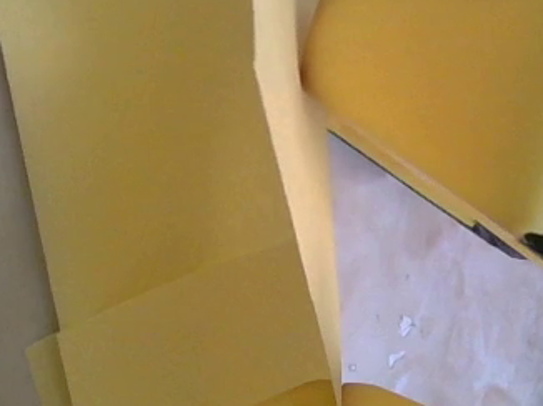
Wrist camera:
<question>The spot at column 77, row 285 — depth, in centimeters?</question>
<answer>about 9.4cm</answer>
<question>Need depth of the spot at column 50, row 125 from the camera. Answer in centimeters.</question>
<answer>about 8.9cm</answer>
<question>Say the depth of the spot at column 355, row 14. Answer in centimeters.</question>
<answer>about 8.3cm</answer>
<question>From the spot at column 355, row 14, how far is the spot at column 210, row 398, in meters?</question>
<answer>about 0.062m</answer>
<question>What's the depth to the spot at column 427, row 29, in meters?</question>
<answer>about 0.078m</answer>
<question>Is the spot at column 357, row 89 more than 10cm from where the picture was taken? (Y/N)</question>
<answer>N</answer>
